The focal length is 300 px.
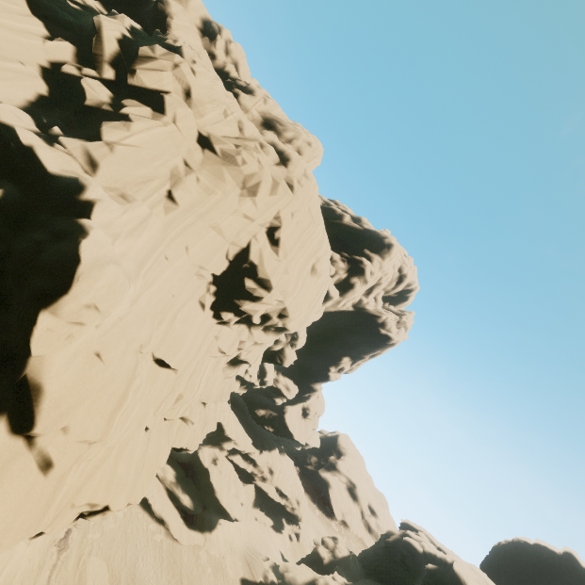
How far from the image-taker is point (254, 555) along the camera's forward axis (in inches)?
1550

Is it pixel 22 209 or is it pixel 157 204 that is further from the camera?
pixel 157 204

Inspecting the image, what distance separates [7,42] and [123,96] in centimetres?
406

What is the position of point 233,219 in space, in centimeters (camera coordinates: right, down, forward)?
(-307, -381, 1581)

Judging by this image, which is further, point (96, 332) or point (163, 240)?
point (163, 240)

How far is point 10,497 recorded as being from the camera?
5661 mm

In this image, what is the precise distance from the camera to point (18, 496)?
5.81 meters

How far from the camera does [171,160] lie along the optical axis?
43.0 feet

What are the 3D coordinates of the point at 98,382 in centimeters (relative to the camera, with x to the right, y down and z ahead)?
(-486, 227, 761)

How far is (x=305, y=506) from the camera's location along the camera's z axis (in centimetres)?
5610

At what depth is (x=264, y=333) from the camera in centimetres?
2120

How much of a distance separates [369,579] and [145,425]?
1670 inches

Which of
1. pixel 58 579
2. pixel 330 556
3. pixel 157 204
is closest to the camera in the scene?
pixel 157 204

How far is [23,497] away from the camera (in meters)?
5.89

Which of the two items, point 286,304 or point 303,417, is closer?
point 286,304

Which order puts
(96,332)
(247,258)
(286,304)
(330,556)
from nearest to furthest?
(96,332) → (247,258) → (286,304) → (330,556)

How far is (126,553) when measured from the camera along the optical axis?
89.0ft

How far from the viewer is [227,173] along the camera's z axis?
15693mm

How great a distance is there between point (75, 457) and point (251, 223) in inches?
518

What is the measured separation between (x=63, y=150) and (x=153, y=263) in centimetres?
438

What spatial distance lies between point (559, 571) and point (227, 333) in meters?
62.6

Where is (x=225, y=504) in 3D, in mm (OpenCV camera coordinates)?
(-7932, 25357, 36124)

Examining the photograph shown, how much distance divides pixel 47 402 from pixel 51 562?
2756 cm
